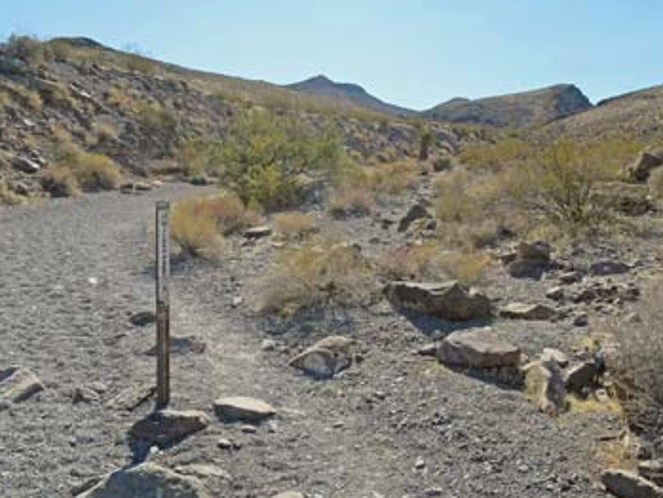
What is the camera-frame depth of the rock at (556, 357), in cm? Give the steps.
Edge pixels: (541, 351), (569, 362)
Actual span parallel to the image plane ~ 26.8 cm
Span in the image = sqrt((569 - 541)**2 + (362 - 351)**2) = 30 px
Focal length ~ 680 px
Depth = focal length * actual span / span in the image = 680 * 26.8 / 30 = 607.5 cm
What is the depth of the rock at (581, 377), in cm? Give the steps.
Edge pixels: (564, 377), (598, 377)
Actual span parallel to the image plane ~ 28.4 cm
Span in the image = 598 - 564 = 34 px
Depth = focal length * actual span / span in the image = 680 * 28.4 / 34 = 568.0 cm
